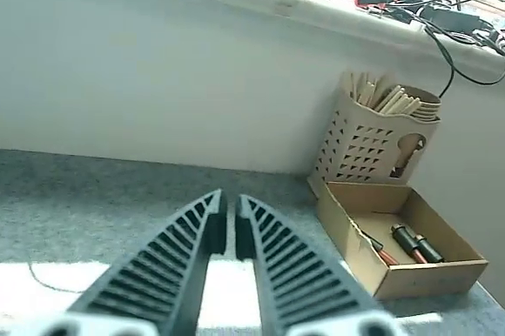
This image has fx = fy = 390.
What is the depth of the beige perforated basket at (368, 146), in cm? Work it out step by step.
True size ≈ 13.1 cm
Opposite edges: (325, 133), (418, 160)
Size in pixels = √((418 - 325)² + (160 - 133)²) = 97 px
Depth = focal length · true size / size in pixels = 390 · 13.1 / 97 = 52.7 cm
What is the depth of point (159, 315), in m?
0.080
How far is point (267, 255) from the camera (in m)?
0.098
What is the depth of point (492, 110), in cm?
59.2
